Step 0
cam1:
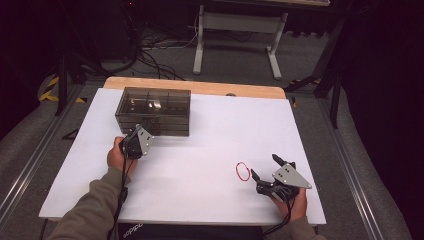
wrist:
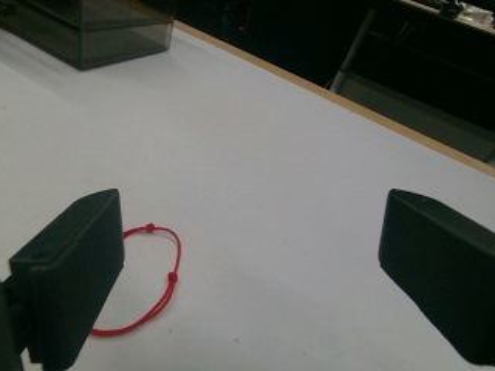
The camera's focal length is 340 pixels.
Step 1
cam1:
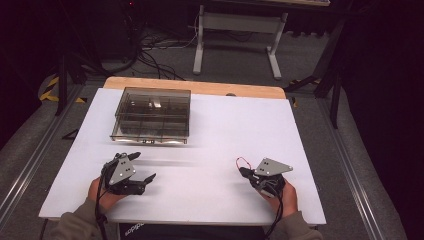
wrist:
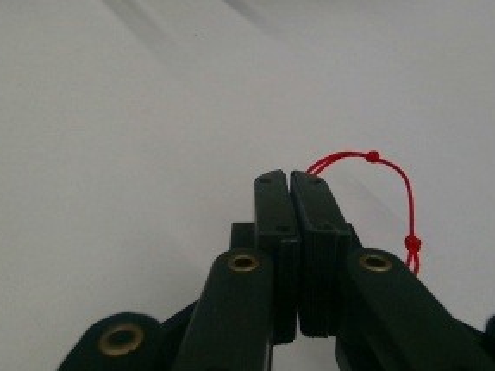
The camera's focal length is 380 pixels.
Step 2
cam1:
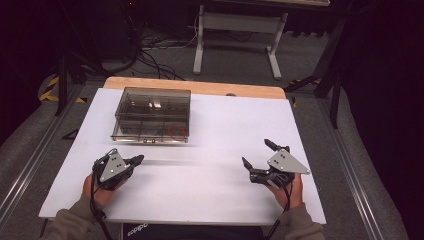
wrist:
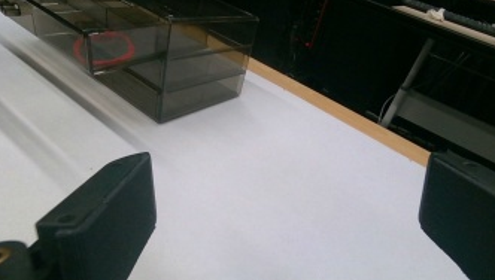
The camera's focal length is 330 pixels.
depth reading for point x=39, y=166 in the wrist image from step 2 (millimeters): 249
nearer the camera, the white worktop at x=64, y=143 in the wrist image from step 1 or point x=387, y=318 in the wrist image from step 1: point x=387, y=318 in the wrist image from step 1
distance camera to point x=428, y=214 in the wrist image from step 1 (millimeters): 168
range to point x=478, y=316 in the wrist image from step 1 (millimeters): 143
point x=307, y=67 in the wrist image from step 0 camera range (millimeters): 1801
